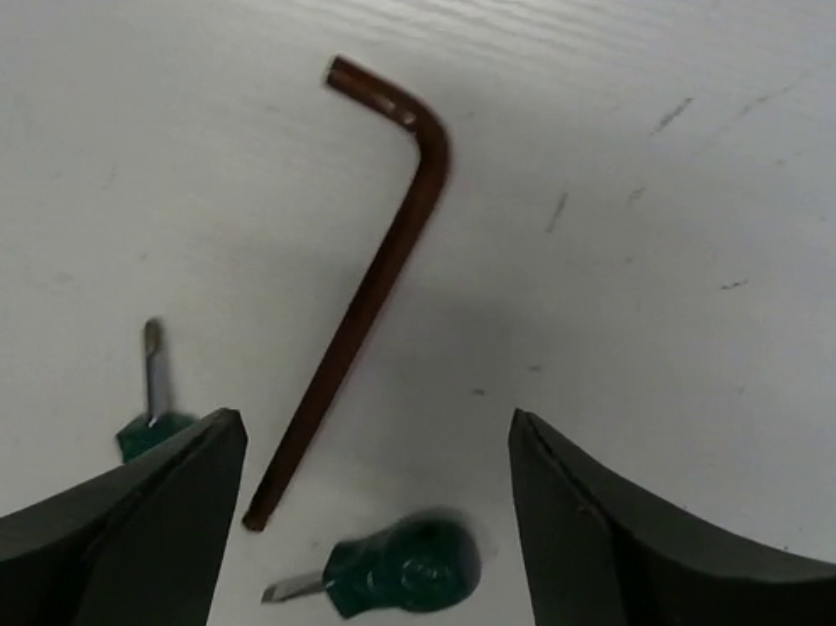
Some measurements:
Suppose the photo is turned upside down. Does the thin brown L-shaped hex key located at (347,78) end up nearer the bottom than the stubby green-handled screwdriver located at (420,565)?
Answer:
Yes
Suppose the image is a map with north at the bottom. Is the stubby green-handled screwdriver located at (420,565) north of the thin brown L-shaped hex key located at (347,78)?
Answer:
Yes
